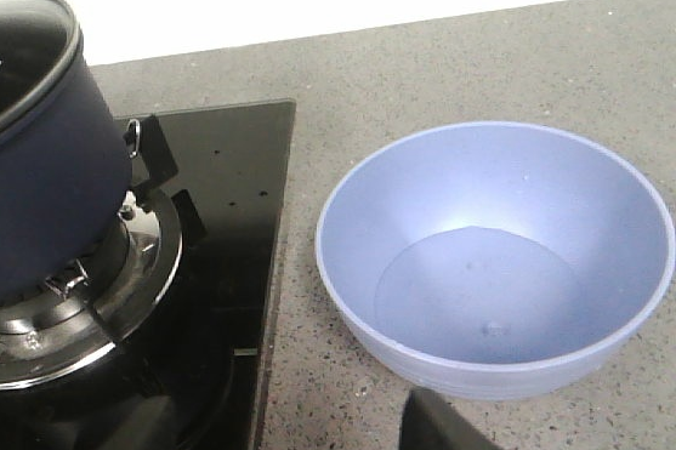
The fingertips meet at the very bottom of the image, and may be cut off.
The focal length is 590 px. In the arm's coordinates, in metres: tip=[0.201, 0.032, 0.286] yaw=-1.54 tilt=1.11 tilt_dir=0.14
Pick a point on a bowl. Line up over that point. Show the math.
Bowl: at (494, 263)
Spot straight below the gripper: below the picture
Gap right in the picture: about 0.083 m
Gap up in the picture: about 0.167 m
Picture right, in the arm's axes = (cos(yaw), sin(yaw)) = (cos(-1.54), sin(-1.54)) = (0.031, -1.000)
Picture up, in the arm's axes = (-sin(yaw), cos(yaw)) = (1.000, 0.031)
Move = gap right * picture right + gap up * picture up = 0.083 * (0.031, -1.000) + 0.167 * (1.000, 0.031) = (0.170, -0.078) m
Goal = tip + move = (0.201, 0.032) + (0.170, -0.078) = (0.371, -0.046) m
Distance to move = sqrt(0.170^2 + (-0.078)^2) = 0.187 m
Lined up before moving (within 0.02 m)? 0.187 >= 0.02, so no
